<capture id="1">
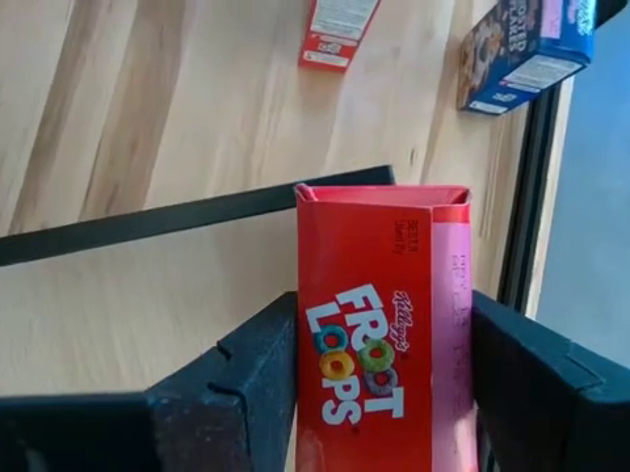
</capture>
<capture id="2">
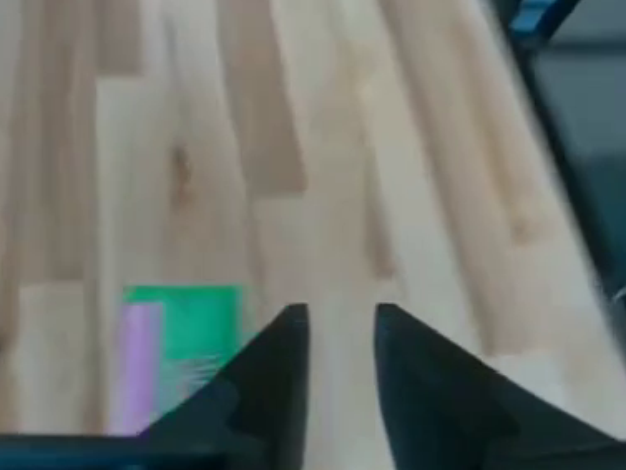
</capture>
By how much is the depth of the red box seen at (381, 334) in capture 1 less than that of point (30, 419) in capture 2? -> 18.4 centimeters
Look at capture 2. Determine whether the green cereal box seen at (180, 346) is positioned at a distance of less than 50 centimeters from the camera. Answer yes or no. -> Yes
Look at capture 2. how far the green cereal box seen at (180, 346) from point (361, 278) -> 11.6 centimeters
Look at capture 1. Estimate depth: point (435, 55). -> 39.5 centimeters
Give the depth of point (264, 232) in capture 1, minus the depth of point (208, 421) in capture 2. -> 15.6 centimeters
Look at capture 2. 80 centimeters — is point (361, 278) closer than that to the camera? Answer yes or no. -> Yes
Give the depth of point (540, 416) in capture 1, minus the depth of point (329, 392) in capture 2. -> -23.9 centimeters
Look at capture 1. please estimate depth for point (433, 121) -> 39.1 centimeters
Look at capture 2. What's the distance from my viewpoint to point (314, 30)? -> 41.4 centimeters
